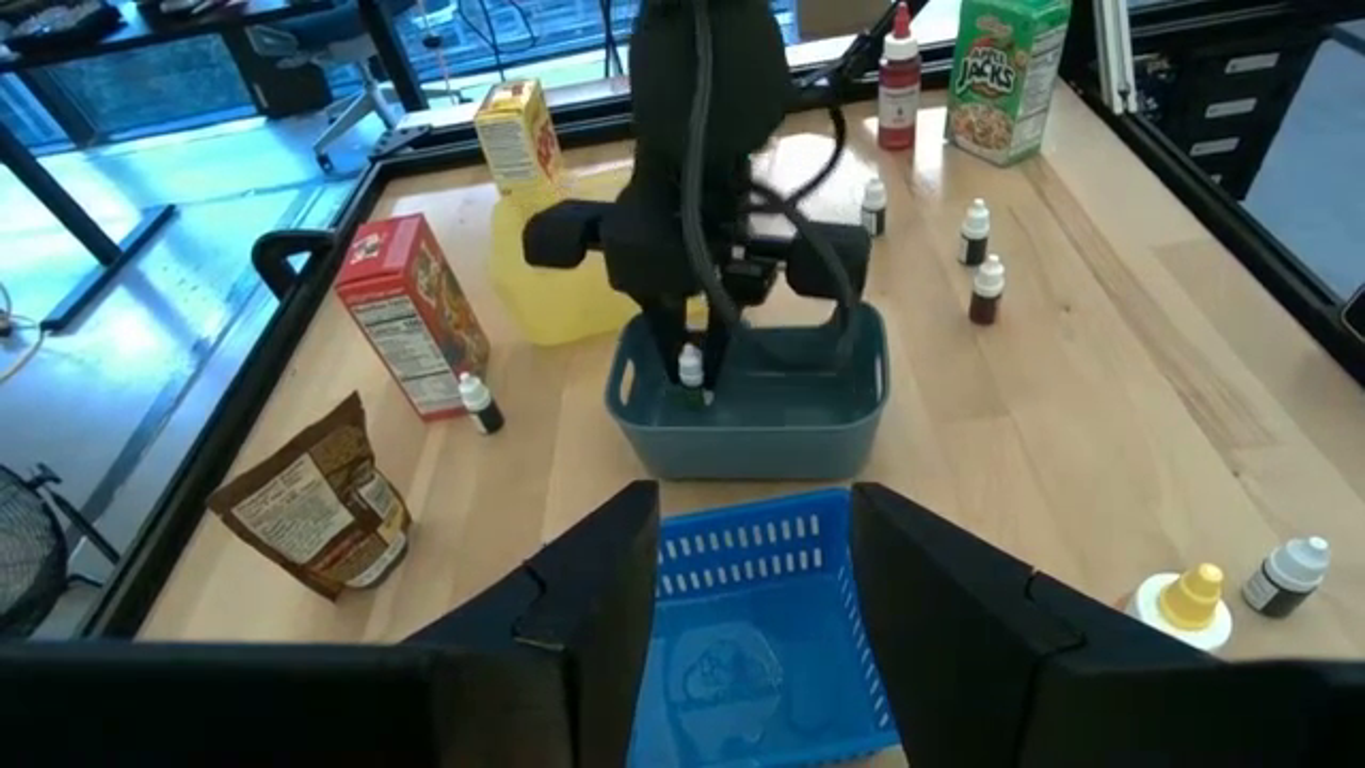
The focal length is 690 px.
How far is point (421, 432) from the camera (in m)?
0.48
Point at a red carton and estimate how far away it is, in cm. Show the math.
Location: (399, 295)
Endpoints: (364, 224), (461, 412)
Size in pixels = √((461 - 364)² + (412 - 224)²) = 212 px
Physical size ≈ 13.6 cm
Distance = focal length · physical size / size in pixels = 690 · 13.6 / 212 = 44.3 cm
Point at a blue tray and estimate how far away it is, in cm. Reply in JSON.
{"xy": [760, 685], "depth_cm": 32.2}
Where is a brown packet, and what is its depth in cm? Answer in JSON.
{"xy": [310, 504], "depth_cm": 35.1}
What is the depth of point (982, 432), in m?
0.40
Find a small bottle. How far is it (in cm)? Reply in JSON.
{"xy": [1291, 572], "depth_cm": 28.8}
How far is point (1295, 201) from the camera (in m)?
1.78
